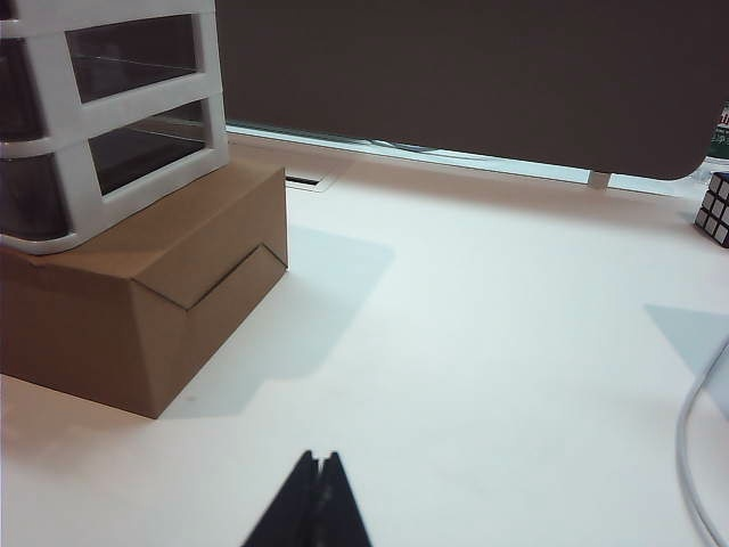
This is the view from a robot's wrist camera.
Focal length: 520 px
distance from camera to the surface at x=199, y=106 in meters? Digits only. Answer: 0.340
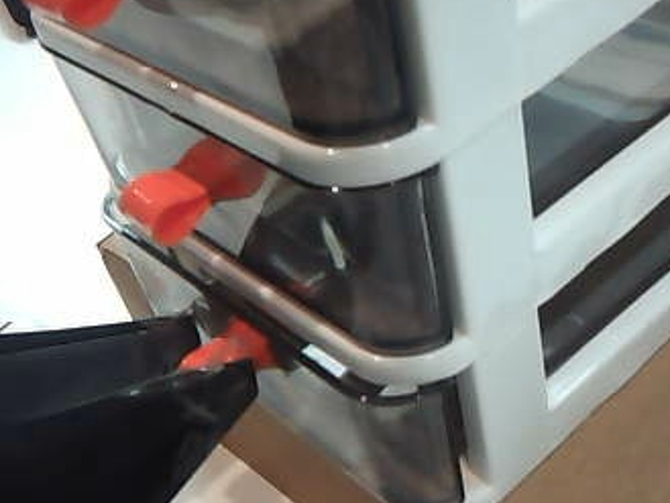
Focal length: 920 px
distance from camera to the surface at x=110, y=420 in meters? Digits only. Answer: 0.201
